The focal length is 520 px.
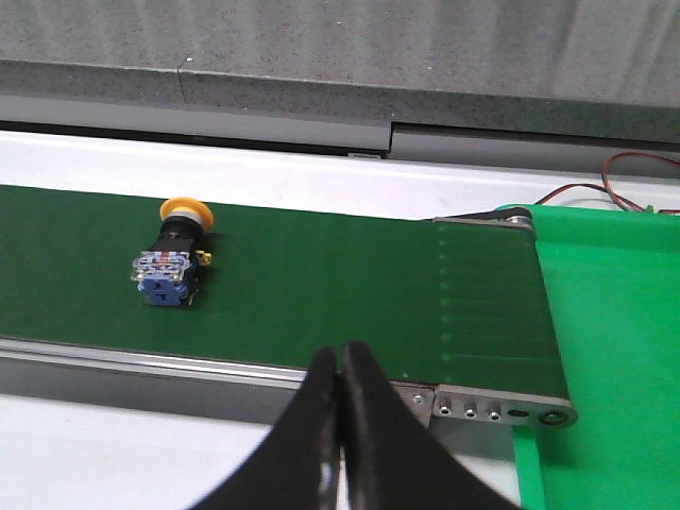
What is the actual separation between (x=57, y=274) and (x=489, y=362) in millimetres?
298

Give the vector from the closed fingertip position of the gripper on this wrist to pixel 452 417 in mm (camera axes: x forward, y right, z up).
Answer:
(198, 66, -72)

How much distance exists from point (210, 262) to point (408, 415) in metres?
0.318

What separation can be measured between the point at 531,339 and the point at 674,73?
0.404 m

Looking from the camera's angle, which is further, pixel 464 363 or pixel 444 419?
pixel 444 419

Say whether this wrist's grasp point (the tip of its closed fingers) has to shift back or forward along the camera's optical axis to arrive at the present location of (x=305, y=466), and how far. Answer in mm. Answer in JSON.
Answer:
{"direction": "back", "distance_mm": 48}

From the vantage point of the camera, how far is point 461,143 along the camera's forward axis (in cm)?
58.1

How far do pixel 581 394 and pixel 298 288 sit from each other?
0.218 metres

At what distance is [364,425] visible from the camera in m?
0.080

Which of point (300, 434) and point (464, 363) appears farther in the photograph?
point (464, 363)

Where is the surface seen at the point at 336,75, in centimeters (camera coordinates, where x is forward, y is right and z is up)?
(54.3, 0.0, 17.3)

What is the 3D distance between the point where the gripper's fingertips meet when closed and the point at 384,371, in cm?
20.9

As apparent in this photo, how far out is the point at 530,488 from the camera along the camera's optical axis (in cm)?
30.7

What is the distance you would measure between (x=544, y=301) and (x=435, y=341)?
0.087m

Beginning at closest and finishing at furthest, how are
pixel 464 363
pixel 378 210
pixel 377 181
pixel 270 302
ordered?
pixel 464 363 < pixel 270 302 < pixel 378 210 < pixel 377 181

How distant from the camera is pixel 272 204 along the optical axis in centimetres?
54.1

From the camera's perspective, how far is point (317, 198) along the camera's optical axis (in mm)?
549

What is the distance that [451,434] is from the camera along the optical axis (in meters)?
0.360

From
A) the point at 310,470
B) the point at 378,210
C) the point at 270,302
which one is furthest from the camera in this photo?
the point at 378,210

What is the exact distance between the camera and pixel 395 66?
1.844 ft

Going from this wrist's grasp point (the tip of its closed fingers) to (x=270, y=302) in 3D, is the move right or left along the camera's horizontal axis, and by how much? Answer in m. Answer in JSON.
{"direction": "left", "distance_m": 0.048}

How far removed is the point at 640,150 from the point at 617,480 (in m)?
0.367

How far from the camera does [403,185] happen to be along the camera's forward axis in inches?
22.32

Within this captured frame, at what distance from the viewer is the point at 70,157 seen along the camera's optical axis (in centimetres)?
59.6

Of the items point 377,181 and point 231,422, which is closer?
point 231,422

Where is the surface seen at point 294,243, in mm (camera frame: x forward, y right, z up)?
(399, -32, -1)

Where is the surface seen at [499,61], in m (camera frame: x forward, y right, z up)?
(0.575, 0.178, 0.198)
